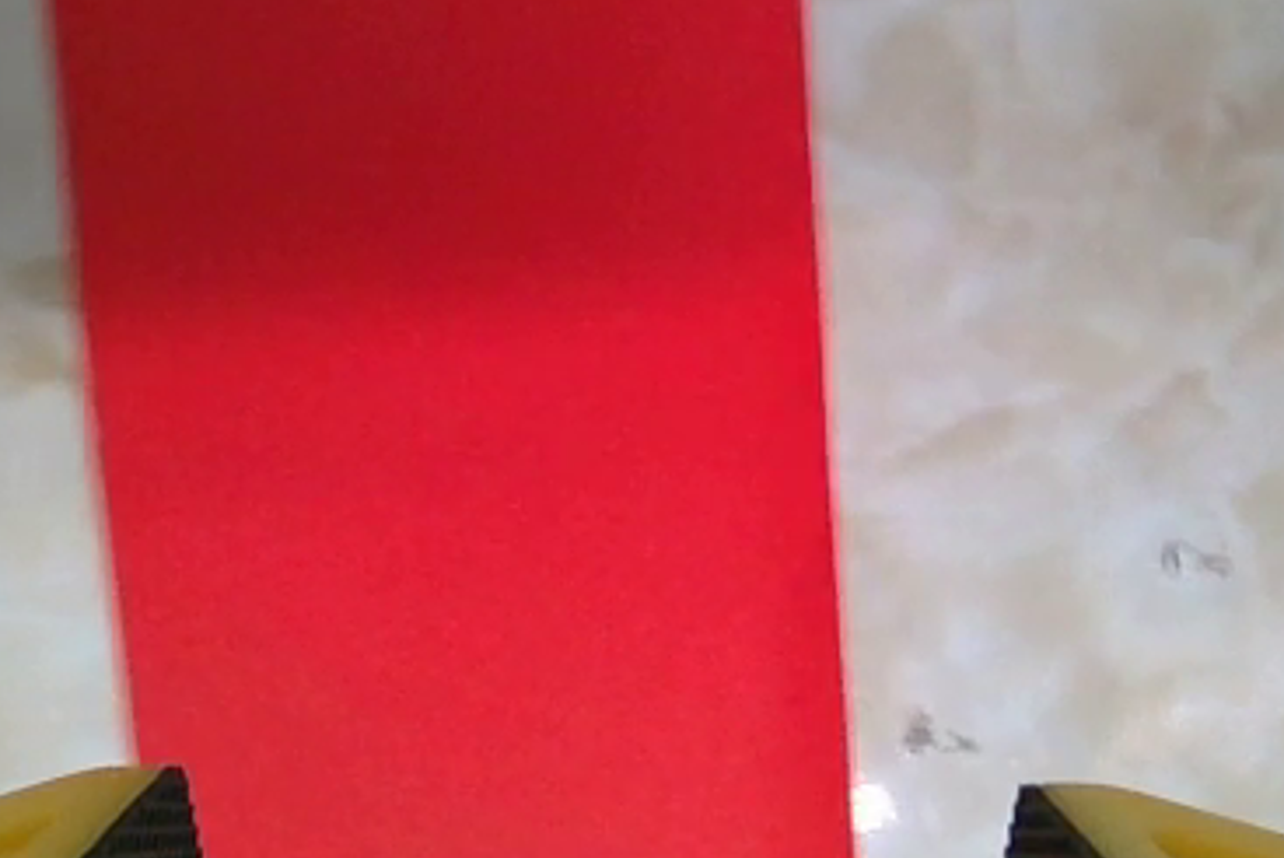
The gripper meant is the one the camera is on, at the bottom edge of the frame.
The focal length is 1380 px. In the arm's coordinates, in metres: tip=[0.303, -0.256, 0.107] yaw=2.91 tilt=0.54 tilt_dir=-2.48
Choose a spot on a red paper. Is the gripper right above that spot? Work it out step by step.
Red paper: pixel (425, 5)
Spot straight below the gripper: (351, 570)
Offset right in the picture ≈ 0.009 m
Offset up in the picture ≈ 0.074 m
Picture right, in the arm's axes = (cos(yaw), sin(yaw)) = (cos(2.91), sin(2.91)) = (-0.973, 0.230)
Picture up, in the arm's axes = (-sin(yaw), cos(yaw)) = (-0.230, -0.973)
Move = offset right × picture right + offset up × picture up = 0.009 × (-0.973, 0.230) + 0.074 × (-0.230, -0.973) = (-0.026, -0.070) m
Goal = tip + move = (0.303, -0.256) + (-0.026, -0.070) = (0.277, -0.326) m
Length of the move = √((-0.026)² + (-0.070)²) = 0.075 m
Lined up (within 0.02 m)? 0.075 ≥ 0.02, so no
